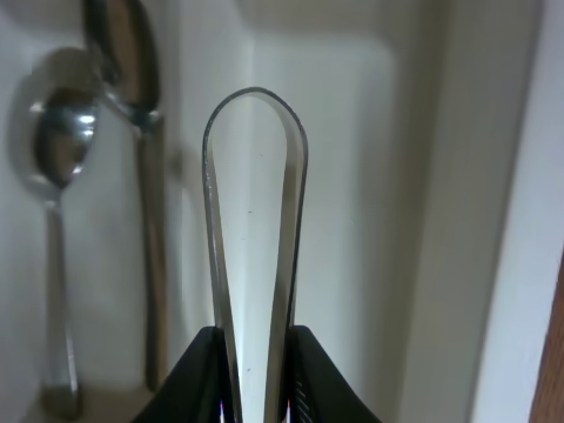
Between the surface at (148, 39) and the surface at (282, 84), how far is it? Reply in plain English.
My estimate is 6.0 centimeters.
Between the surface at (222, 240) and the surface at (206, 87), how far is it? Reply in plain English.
My estimate is 6.6 centimeters.
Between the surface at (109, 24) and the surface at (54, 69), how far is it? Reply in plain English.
My estimate is 3.4 centimeters.
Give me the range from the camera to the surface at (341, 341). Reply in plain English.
Maybe 17.1 centimeters.
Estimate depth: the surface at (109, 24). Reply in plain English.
Roughly 15.7 centimeters.
